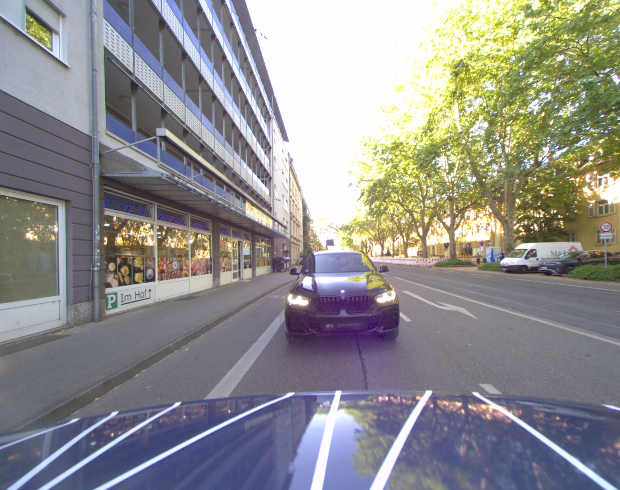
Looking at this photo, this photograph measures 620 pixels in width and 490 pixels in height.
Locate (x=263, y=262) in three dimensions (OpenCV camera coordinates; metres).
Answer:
(-3.49, 1.46, 21.87)

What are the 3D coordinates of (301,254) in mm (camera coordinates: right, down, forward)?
(-1195, 1927, 50898)

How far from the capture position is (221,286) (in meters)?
13.3

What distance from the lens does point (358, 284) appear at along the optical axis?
4.92 metres

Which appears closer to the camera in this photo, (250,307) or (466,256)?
(250,307)

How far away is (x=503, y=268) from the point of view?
64.4 ft

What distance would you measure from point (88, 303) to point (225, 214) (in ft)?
17.2

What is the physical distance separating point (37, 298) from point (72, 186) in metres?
2.18

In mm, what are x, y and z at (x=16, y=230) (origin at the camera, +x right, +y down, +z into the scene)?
(-4788, -217, 5030)

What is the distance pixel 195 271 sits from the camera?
1089cm

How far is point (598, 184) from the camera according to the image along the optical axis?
24691 mm

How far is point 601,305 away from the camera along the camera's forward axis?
6865mm

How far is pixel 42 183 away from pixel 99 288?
2272 millimetres

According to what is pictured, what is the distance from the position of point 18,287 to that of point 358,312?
18.6 feet

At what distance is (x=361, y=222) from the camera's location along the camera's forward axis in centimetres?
7331

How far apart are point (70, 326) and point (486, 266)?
27152 millimetres

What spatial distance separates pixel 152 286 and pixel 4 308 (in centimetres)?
352

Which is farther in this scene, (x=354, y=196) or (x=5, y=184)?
(x=354, y=196)

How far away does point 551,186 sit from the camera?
25514 millimetres

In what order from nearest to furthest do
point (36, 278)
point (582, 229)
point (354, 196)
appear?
point (36, 278), point (582, 229), point (354, 196)

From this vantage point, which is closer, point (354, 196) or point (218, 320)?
point (218, 320)

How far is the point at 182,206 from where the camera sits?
31.0ft

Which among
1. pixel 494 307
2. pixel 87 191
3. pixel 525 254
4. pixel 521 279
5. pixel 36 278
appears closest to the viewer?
pixel 36 278
